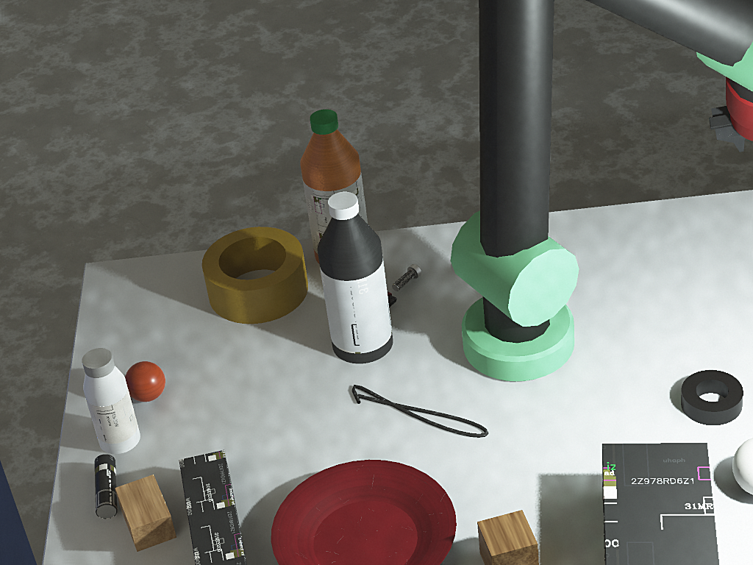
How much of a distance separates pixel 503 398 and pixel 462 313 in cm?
14.4

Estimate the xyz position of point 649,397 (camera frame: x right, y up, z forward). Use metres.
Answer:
(0.277, -0.117, 1.646)

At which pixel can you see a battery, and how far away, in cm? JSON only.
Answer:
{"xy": [105, 486], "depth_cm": 159.6}

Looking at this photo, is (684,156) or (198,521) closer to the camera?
(198,521)

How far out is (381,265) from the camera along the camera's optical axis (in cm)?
167.1

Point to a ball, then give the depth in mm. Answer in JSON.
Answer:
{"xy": [145, 381], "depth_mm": 1688}

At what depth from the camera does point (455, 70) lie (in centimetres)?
357.7

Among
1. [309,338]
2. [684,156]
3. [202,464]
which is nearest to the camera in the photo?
[202,464]

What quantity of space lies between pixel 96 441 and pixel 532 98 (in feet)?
1.889

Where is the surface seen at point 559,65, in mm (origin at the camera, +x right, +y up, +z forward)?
(402, 476, 3551)

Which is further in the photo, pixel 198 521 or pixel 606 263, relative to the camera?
pixel 606 263

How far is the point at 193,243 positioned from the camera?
318.7cm

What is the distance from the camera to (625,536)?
142.3 cm

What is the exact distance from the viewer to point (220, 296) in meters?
1.787

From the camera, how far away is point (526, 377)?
167.5 centimetres

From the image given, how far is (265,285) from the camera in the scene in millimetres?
1771

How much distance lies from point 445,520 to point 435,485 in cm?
4.3

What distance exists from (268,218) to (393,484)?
5.574 feet

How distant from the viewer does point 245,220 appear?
3228mm
